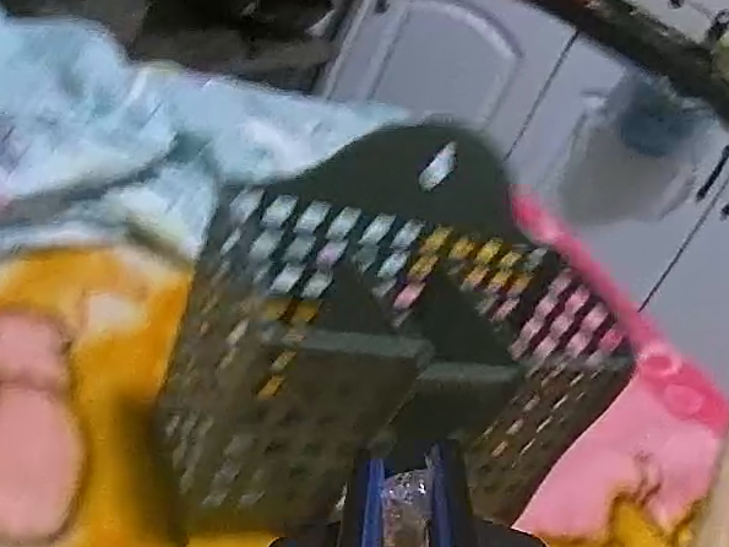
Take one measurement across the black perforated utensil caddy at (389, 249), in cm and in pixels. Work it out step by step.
True size ≈ 12.5 cm
Endpoints: (385, 129), (396, 456)
Apparent size = sqrt((396 - 385)^2 + (456 - 129)^2) = 327 px
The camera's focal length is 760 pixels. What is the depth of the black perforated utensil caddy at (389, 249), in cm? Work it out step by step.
Depth = focal length * true size / apparent size = 760 * 12.5 / 327 = 29.1 cm
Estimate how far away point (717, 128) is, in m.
1.36
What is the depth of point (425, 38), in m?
1.50
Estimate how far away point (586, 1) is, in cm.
138.9
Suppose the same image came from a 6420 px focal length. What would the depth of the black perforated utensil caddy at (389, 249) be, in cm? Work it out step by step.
Depth = focal length * true size / apparent size = 6420 * 12.5 / 327 = 245.4 cm
